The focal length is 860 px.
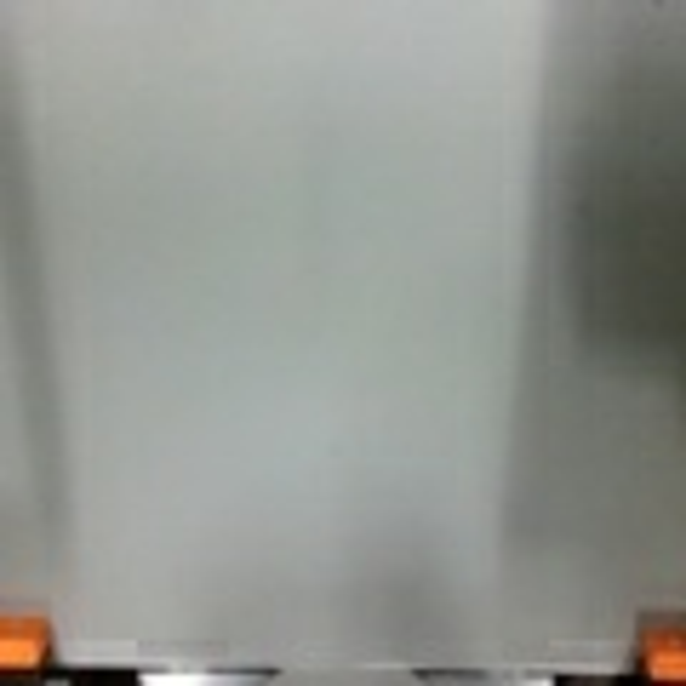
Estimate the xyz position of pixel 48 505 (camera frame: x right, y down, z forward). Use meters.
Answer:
(-0.134, 0.057, 0.364)

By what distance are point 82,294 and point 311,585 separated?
0.509 ft

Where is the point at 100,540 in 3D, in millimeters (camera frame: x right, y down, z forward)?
(-115, 72, 369)

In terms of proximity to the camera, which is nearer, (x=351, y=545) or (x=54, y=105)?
(x=54, y=105)

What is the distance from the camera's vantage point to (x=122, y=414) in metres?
0.346

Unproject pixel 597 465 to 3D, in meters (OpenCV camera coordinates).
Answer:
(0.092, 0.039, 0.354)

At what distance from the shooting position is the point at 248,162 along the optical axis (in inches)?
12.12

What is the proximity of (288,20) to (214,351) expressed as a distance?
0.123 m

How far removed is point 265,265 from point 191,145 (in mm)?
49

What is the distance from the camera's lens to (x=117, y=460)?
13.95 inches

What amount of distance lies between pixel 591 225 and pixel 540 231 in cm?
1.8

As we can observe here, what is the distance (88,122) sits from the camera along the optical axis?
0.303 m

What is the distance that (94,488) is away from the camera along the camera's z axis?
0.360m

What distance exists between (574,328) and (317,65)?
135mm

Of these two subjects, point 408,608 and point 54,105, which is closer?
point 54,105

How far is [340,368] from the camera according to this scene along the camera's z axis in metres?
0.339

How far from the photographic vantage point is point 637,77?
11.62 inches

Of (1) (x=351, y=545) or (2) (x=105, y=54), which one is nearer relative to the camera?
(2) (x=105, y=54)

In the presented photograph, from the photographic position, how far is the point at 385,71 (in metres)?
0.294

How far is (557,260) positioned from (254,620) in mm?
202

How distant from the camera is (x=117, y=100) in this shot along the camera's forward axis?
0.984 ft
